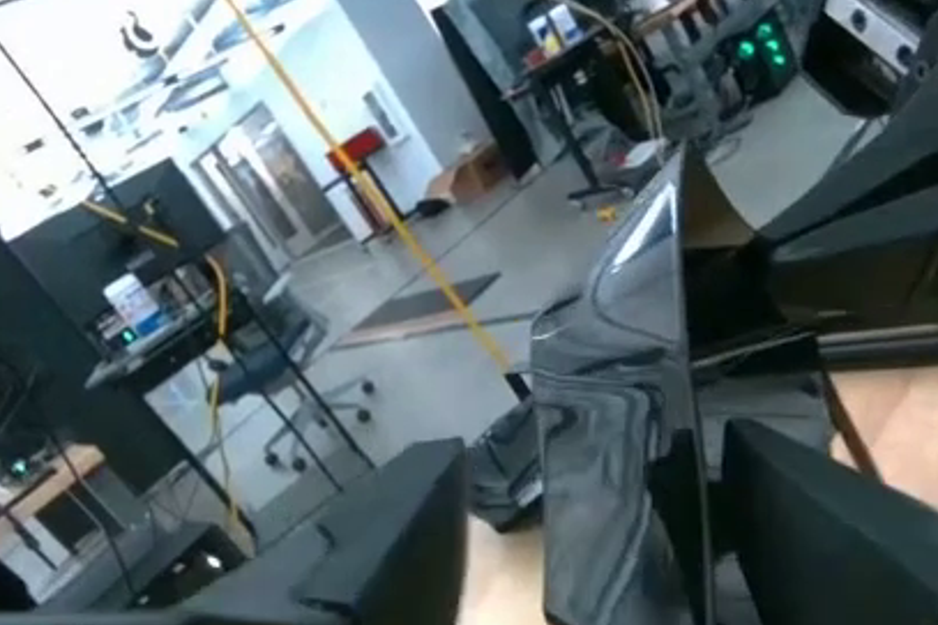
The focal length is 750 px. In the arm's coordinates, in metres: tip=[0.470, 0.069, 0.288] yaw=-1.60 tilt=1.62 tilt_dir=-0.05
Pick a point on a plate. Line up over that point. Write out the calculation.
Plate: at (625, 437)
Spot straight below the gripper: (589, 446)
Gap right in the image ≈ 0.005 m
Gap up in the image ≈ -0.003 m
Image right, in the arm's axes = (cos(yaw), sin(yaw)) = (cos(-1.60), sin(-1.60)) = (-0.029, -1.000)
Image up, in the arm's axes = (-sin(yaw), cos(yaw)) = (1.000, -0.029)
Move = gap right × image right + gap up × image up = 0.005 × (-0.029, -1.000) + (-0.003) × (1.000, -0.029) = (-0.003, -0.005) m
Goal = tip + move = (0.470, 0.069) + (-0.003, -0.005) = (0.467, 0.064) m
Distance to move = √((-0.003)² + (-0.005)²) = 0.006 m
Lined up before the move (within 0.02 m)? 0.006 < 0.02, so yes
